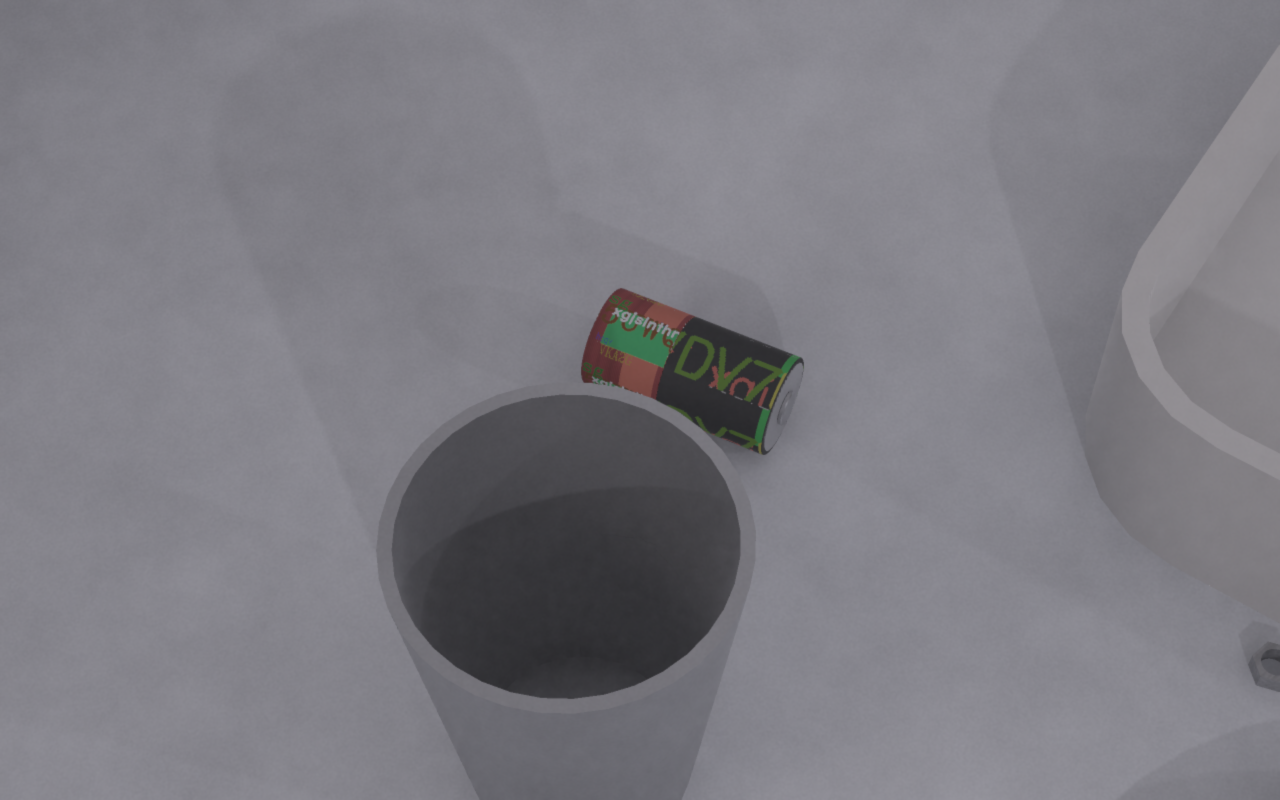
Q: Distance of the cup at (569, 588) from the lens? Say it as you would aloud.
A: Fifty-one centimetres
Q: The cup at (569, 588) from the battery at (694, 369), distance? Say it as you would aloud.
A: Seven centimetres
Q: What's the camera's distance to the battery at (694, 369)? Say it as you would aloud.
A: Fifty-five centimetres
